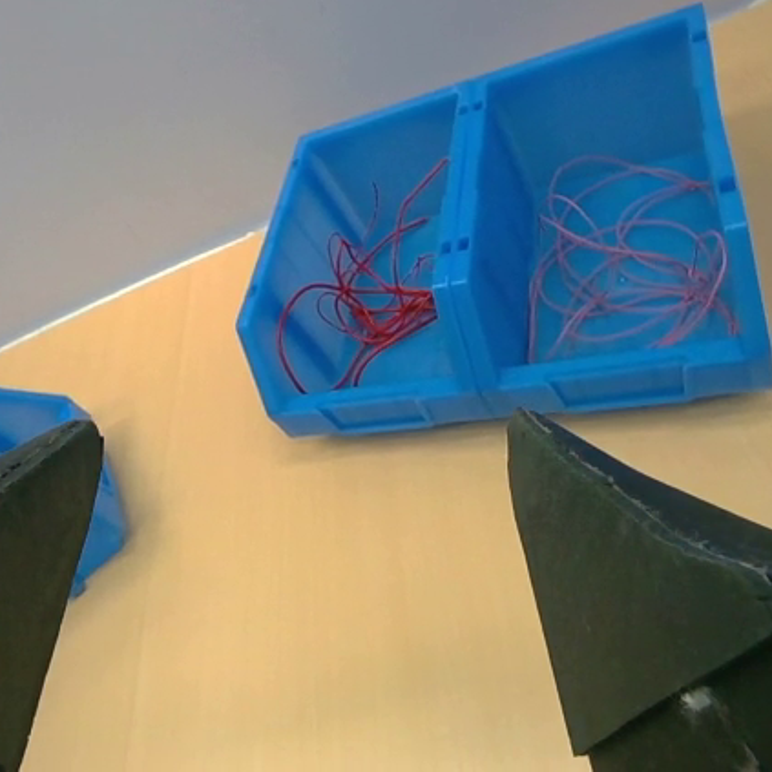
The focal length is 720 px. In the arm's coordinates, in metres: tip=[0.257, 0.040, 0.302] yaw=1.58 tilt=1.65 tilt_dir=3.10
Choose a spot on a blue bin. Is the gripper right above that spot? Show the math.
Blue bin: pixel (628, 95)
Going straight down, the gripper lands at: (620, 770)
Error right in the picture ≈ 0.134 m
Error up in the picture ≈ 0.374 m
Picture right, in the arm's axes = (cos(yaw), sin(yaw)) = (cos(1.58), sin(1.58)) = (-0.009, 1.000)
Picture up, in the arm's axes = (-sin(yaw), cos(yaw)) = (-1.000, -0.009)
Move = error right · picture right + error up · picture up = 0.134 · (-0.009, 1.000) + 0.374 · (-1.000, -0.009) = (-0.375, 0.131) m
Target = tip + move = (0.257, 0.040) + (-0.375, 0.131) = (-0.118, 0.171) m
Length of the move = √((-0.375)² + 0.131²) = 0.397 m
Lined up (within 0.02 m)? 0.397 ≥ 0.02, so no
